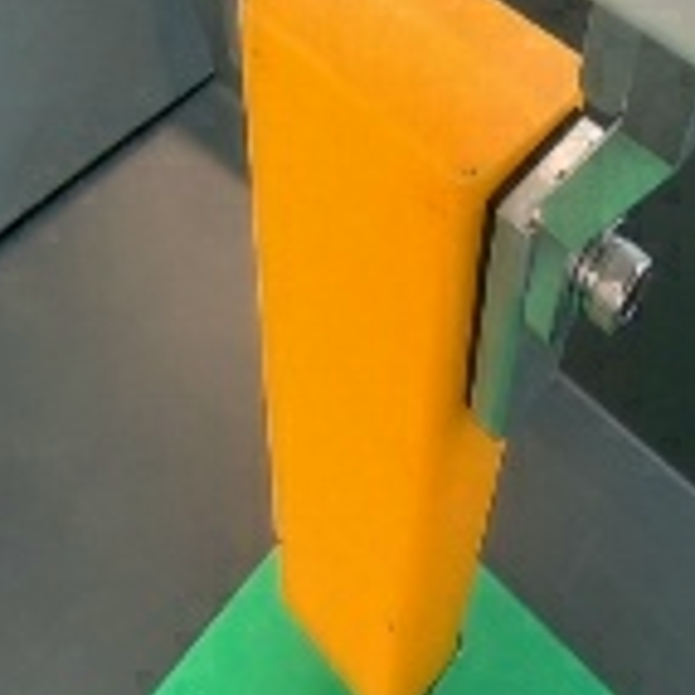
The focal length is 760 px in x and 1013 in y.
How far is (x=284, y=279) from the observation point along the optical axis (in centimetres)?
14.8

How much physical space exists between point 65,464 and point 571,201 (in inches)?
11.90

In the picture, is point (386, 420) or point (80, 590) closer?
point (386, 420)

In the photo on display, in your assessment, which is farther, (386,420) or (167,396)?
(167,396)

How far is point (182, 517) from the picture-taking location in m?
0.34

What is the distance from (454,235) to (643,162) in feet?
0.09

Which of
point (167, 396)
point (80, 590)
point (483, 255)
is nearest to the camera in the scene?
point (483, 255)

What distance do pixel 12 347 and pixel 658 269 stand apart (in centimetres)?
31.1

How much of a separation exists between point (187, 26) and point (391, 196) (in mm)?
409

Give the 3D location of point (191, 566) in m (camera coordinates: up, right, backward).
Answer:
(-0.072, -0.068, -0.327)

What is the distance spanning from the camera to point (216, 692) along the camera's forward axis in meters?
0.25

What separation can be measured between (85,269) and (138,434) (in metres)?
0.09

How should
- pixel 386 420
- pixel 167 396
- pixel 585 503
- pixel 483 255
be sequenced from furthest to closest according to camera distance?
pixel 167 396
pixel 585 503
pixel 386 420
pixel 483 255

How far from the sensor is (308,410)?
16.2 cm

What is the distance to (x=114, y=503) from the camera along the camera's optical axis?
13.47 inches

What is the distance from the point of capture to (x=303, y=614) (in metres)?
0.22

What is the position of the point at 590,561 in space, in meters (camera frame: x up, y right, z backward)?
(-0.071, 0.108, -0.330)

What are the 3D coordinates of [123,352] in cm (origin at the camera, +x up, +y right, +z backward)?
(-0.2, -11.3, -38.5)

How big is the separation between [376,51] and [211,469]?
254mm

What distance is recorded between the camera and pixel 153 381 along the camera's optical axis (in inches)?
14.82

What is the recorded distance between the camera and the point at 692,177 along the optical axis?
312 mm

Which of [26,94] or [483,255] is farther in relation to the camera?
[26,94]

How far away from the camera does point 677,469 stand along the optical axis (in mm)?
352
